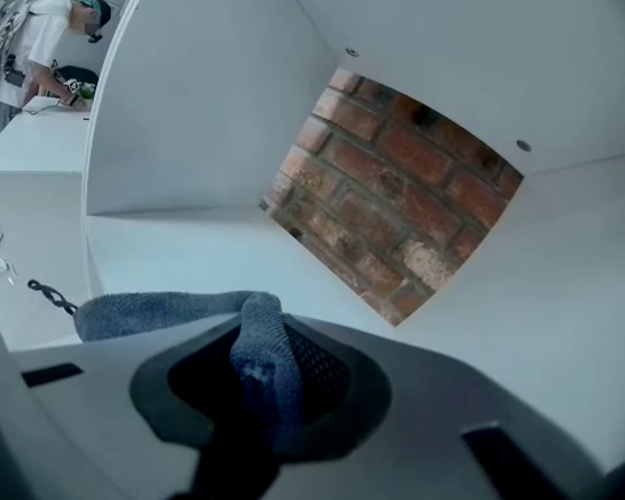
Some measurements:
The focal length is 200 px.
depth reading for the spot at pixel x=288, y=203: 36 cm
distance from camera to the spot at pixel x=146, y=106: 8 cm
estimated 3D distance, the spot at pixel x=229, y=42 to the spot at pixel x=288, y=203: 28 cm
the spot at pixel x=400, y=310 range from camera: 33 cm
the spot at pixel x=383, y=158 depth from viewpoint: 28 cm
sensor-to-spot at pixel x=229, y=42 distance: 8 cm
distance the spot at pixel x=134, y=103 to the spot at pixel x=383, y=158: 31 cm
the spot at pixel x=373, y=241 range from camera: 32 cm
